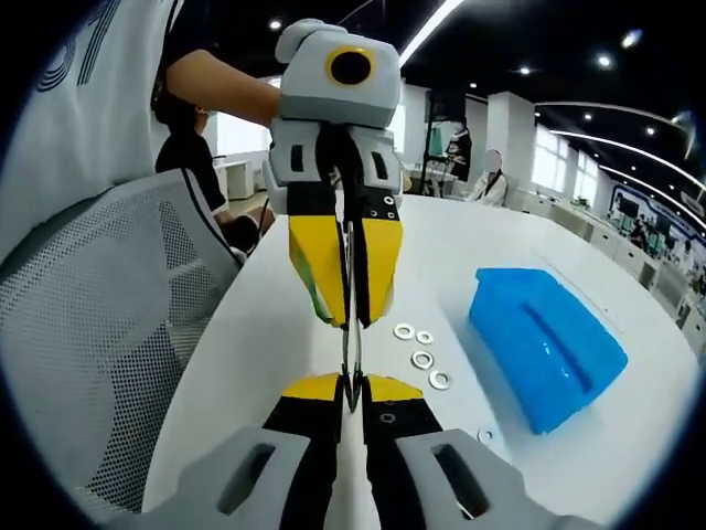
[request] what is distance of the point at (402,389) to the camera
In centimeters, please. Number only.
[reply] 9.0
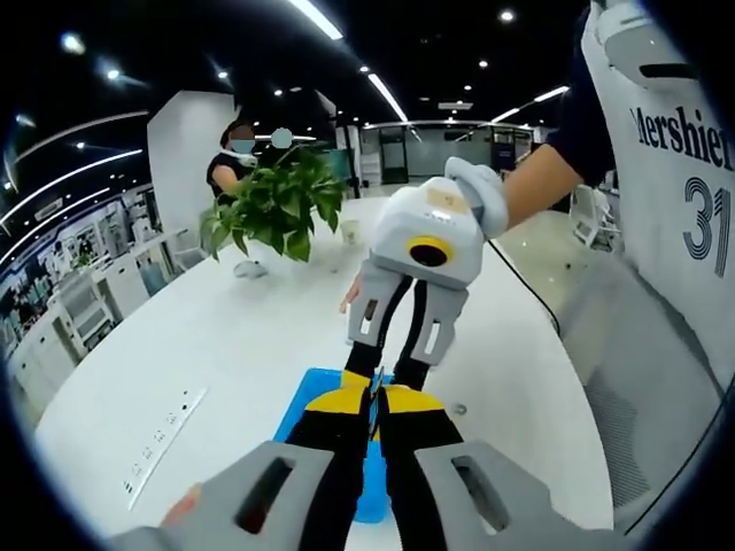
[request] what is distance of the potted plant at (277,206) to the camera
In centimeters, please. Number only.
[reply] 48.2
